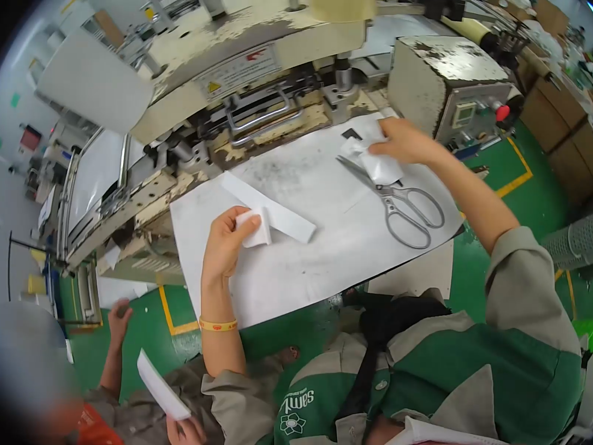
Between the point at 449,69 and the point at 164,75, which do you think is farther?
the point at 164,75

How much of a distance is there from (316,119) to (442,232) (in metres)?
0.33

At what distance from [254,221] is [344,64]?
0.34 metres

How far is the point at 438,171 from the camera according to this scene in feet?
0.86

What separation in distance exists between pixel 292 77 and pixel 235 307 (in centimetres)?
42.9

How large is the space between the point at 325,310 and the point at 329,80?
3.765 ft

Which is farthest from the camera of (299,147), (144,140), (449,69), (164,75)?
(299,147)

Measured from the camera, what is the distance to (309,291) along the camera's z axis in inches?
13.76

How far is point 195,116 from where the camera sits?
13.16 inches

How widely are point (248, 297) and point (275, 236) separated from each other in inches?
4.56

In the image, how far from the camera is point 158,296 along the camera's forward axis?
149.3 cm

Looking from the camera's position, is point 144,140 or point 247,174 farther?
point 247,174

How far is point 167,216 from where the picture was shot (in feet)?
1.67

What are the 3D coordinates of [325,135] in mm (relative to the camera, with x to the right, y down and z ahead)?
(54, -171, 425)

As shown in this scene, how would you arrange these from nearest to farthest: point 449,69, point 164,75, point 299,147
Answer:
point 449,69 < point 164,75 < point 299,147

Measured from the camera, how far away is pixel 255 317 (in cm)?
35.6

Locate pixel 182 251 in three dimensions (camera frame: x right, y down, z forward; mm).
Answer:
(-229, 57, 416)

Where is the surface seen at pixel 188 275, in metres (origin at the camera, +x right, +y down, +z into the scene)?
(-0.213, 0.102, 0.405)

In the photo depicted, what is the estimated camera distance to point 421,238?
33.3 centimetres

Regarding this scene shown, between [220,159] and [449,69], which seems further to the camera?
[220,159]

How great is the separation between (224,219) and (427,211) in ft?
1.07

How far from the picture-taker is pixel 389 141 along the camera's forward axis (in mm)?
304

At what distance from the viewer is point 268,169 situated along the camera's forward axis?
425 mm
